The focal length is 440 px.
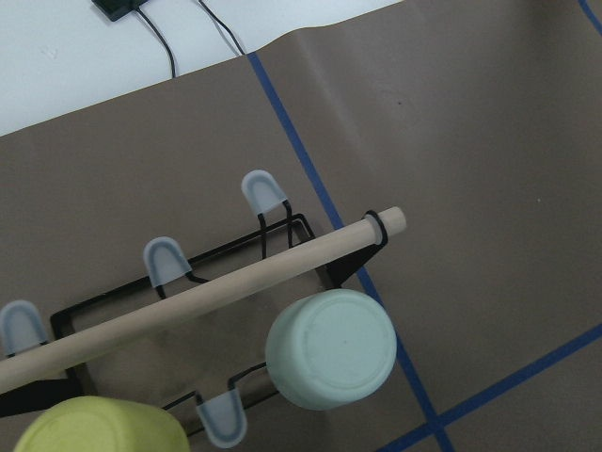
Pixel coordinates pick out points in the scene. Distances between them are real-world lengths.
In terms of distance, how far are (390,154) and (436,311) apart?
0.525ft

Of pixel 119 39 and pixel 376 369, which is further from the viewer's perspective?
pixel 119 39

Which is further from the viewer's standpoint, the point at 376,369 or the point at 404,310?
the point at 404,310

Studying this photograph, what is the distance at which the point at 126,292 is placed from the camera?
1.256ft

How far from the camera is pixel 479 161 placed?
450mm

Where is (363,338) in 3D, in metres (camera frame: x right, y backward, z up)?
(0.033, -0.232, -0.059)

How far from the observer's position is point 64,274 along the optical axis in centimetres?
38.4

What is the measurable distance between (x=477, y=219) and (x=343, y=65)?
0.214 metres

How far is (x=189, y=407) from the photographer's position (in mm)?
360

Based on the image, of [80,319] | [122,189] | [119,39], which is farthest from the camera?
[119,39]

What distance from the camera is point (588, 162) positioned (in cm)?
46.0

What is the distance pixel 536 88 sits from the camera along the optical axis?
482mm

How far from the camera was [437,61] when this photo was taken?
18.94 inches

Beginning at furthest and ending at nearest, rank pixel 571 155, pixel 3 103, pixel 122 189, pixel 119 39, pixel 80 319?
1. pixel 119 39
2. pixel 3 103
3. pixel 571 155
4. pixel 122 189
5. pixel 80 319

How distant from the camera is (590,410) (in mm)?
387

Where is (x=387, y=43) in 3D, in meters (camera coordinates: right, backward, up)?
(0.095, -0.482, 0.203)

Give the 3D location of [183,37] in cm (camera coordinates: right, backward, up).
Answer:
(-15.7, -58.5, 25.6)

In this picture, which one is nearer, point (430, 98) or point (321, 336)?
point (321, 336)

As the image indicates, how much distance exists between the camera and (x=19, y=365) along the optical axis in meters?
0.196

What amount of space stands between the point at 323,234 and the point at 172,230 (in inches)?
5.51

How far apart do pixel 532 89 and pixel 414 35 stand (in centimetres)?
14.4

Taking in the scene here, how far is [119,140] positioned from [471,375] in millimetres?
394

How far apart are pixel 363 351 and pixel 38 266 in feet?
1.011
